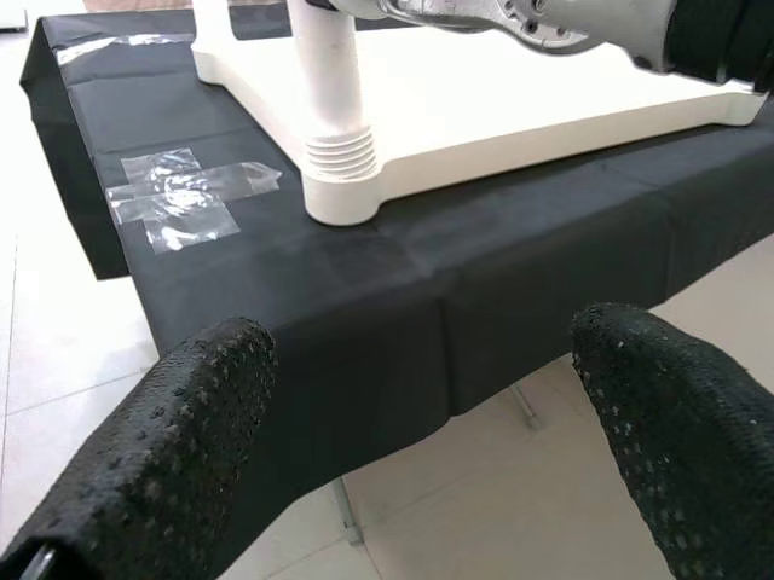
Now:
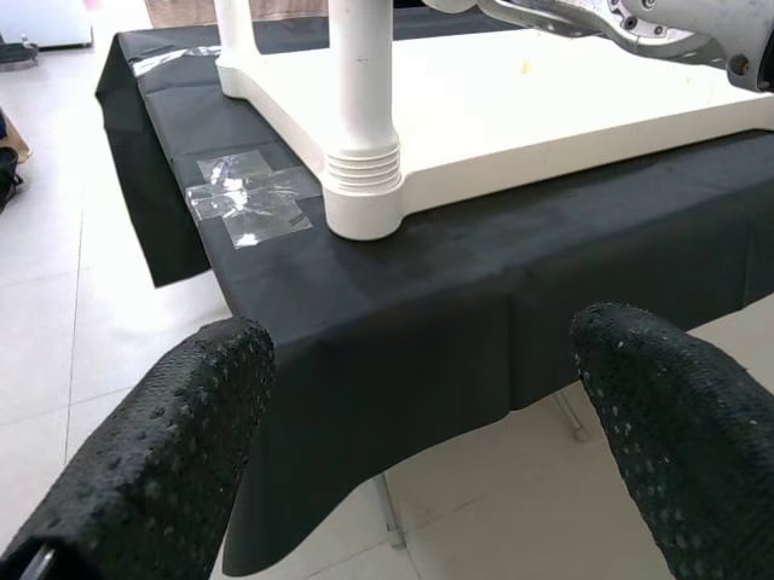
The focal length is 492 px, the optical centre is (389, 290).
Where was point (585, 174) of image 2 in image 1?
[521, 171]
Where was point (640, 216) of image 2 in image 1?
[571, 214]
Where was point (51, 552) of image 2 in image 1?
on the gripper
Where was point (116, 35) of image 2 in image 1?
[40, 20]
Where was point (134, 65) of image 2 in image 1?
[58, 53]
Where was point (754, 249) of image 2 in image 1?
[681, 244]
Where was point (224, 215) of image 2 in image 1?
[145, 218]
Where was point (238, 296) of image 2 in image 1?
[155, 306]
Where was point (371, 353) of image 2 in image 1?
[296, 362]
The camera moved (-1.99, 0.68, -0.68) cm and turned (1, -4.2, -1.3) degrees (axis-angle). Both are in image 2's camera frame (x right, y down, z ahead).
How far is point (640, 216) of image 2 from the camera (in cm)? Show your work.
Same point in image 1: (571, 214)
Lens distortion: small
Without the rotation = (571, 214) rotated by (-1, 4.2, 1.3) degrees = (614, 225)
Shift in x = 614 − 640 = -26 px
Pixels from centre = 614 − 389 = 225 px
Depth = (focal length × move right − pixels from centre × move ahead) ÷ shift = (492 × (-1.99) − 225 × (-0.68)) ÷ (-26) = (-979.08 − (-153)) ÷ (-26) = -826.08 ÷ (-26) = 31.8 cm
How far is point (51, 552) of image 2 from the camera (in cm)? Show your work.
Same point in image 1: it moves with the camera, so can't triangulate
Depth ≈ 5.2 cm
